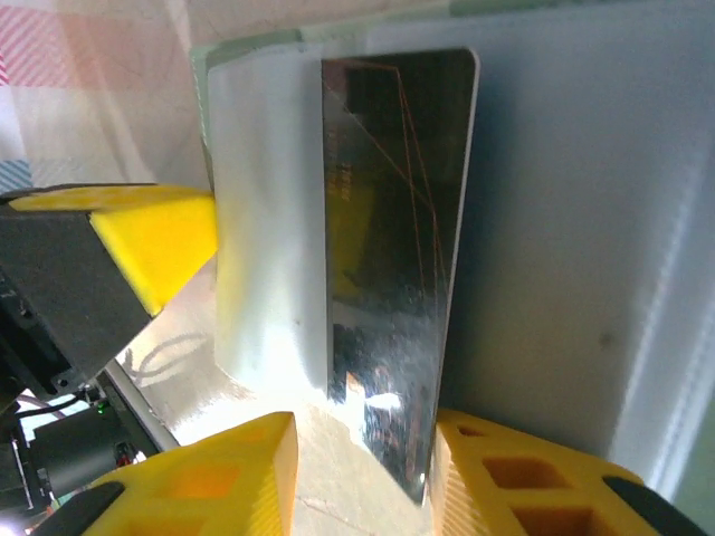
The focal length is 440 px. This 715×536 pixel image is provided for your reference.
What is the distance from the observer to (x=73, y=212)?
0.121 m

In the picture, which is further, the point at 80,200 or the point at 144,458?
the point at 144,458

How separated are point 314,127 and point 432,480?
7.9 centimetres

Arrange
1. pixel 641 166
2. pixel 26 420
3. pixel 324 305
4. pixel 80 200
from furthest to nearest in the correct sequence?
pixel 26 420 > pixel 80 200 > pixel 324 305 > pixel 641 166

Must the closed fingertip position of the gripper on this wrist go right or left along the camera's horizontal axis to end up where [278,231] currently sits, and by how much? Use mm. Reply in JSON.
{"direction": "left", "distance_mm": 21}

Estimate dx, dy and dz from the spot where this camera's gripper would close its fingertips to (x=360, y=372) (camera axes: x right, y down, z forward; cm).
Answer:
(0.0, -1.2, 0.7)

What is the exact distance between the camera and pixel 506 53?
73 mm

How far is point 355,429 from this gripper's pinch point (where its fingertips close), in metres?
0.014

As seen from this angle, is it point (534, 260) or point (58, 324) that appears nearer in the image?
point (534, 260)

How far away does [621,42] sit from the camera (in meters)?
0.061

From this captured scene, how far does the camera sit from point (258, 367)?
0.151 meters

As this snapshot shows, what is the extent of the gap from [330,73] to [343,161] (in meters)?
0.018

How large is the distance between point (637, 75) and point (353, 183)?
0.162 ft

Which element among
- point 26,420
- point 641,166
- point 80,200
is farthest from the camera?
point 26,420

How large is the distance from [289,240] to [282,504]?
0.204 ft

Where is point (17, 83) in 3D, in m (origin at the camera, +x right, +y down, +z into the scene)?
(-0.338, -0.188, 0.439)

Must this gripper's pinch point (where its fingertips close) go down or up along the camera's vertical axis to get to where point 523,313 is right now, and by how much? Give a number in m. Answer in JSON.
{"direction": "up", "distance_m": 0.027}

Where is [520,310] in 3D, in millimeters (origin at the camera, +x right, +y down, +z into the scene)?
(31, 8, 80)

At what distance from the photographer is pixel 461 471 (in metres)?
0.066

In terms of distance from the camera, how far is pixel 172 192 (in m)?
0.150

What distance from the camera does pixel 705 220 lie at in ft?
0.192

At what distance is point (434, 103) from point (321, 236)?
0.150 ft

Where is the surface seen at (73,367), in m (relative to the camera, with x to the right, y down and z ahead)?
(-0.088, 0.031, 0.137)

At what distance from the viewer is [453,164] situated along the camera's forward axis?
7.0 centimetres

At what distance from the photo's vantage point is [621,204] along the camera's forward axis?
2.59 inches

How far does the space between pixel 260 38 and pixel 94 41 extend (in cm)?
16.6
